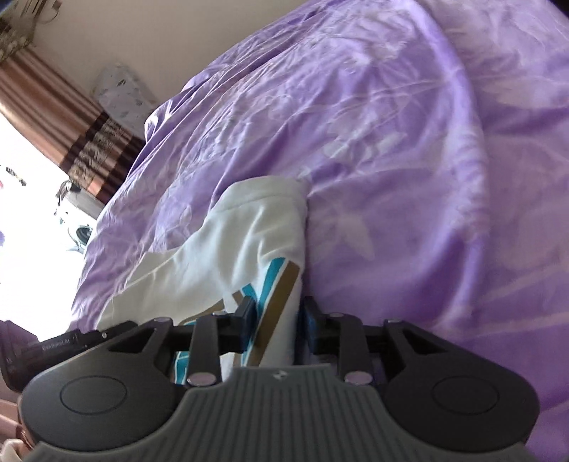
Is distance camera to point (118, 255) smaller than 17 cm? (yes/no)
no
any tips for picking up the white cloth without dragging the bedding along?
Pinch just a raised fold of the white cloth and lift it straight up slowly, keeping the fingertips clear of the purple fabric underneath.
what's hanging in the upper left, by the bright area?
a brown curtain
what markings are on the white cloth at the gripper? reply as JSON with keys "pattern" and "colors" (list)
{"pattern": "stripes", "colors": ["blue", "brown"]}
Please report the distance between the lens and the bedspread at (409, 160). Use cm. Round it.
16
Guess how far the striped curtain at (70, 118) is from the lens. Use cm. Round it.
120
